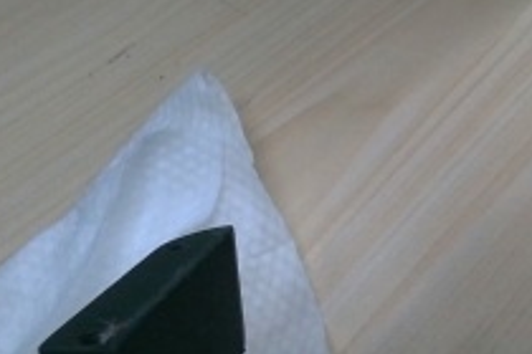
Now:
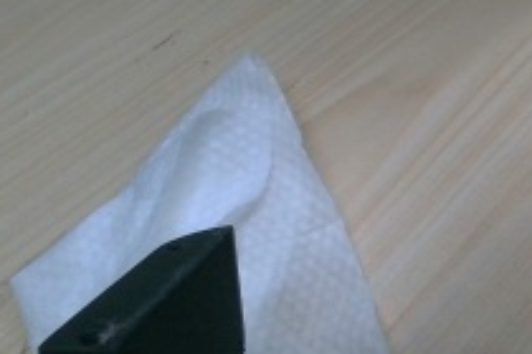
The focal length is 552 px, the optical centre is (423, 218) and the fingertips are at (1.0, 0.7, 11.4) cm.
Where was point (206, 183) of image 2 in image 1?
[153, 205]
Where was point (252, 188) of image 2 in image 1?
[201, 209]
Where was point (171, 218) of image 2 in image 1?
[116, 243]
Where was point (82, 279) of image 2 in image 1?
[22, 307]
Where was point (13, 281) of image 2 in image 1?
out of view
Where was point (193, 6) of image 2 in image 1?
[150, 18]
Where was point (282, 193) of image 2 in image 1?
[232, 214]
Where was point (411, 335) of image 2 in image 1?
out of view
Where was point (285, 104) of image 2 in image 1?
[237, 123]
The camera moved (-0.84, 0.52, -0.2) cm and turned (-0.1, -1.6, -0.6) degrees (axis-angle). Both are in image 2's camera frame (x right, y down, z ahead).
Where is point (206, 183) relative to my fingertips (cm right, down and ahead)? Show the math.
Match in image 1: (153, 205)
Lens distortion: small
Without the rotation = (153, 205) rotated by (0.1, 1.6, 0.6) degrees = (172, 202)
Shift in x = 172 − 206 = -34 px
Pixels from centre = 172 − 423 = -251 px
Depth = (focal length × move right − pixels from centre × move ahead) / shift = (552 × (-0.84) − (-251) × (-0.2)) / (-34) = (-463.68 − 50.2) / (-34) = -513.88 / (-34) = 15.1 cm
Right of the camera = (x − centre x) × depth / focal length = (206 − 423) × 15.1 / 552 = -5.9 cm
Down from the camera = (y − centre y) × depth / focal length = (183 − 218) × 15.1 / 552 = -1.0 cm
Offset = (right, down, depth) − fingertips = (-5.9, -1.0, 15.1) − (1.0, 0.7, 11.4) = (-6.9, -1.7, 3.7) cm
Would closing now pinch that exact spot? no
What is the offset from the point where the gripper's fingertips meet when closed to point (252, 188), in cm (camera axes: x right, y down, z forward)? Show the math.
Match in image 1: (201, 209)
Lens distortion: small
Without the rotation = (201, 209) rotated by (0.1, 1.6, 0.6) degrees = (219, 206)
Shift in x = 219 − 252 = -33 px
Pixels from centre = 219 − 423 = -204 px
Depth = (focal length × move right − pixels from centre × move ahead) / shift = (552 × (-0.84) − (-204) × (-0.2)) / (-33) = (-463.68 − 40.8) / (-33) = -504.48 / (-33) = 15.3 cm
Right of the camera = (x − centre x) × depth / focal length = (252 − 423) × 15.3 / 552 = -4.7 cm
Down from the camera = (y − centre y) × depth / focal length = (188 − 218) × 15.3 / 552 = -0.8 cm
Offset = (right, down, depth) − fingertips = (-4.7, -0.8, 15.3) − (1.0, 0.7, 11.4) = (-5.7, -1.5, 3.9) cm
Would closing now pinch that exact spot? no
